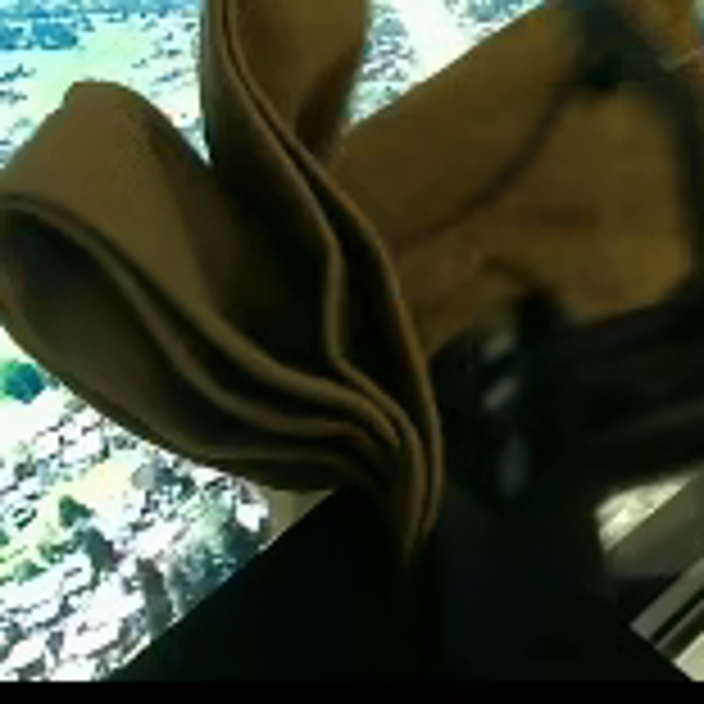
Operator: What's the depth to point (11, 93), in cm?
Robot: Point (11, 93) sits about 42.4 centimetres away.
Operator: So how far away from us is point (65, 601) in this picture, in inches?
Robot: Around 15.6 inches.
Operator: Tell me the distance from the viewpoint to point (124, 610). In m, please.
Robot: Maybe 0.406 metres.
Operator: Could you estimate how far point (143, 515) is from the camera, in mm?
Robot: Around 416 millimetres.
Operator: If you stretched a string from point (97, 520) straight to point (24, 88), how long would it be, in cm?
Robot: About 17.0 centimetres.
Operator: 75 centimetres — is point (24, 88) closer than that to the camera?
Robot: Yes
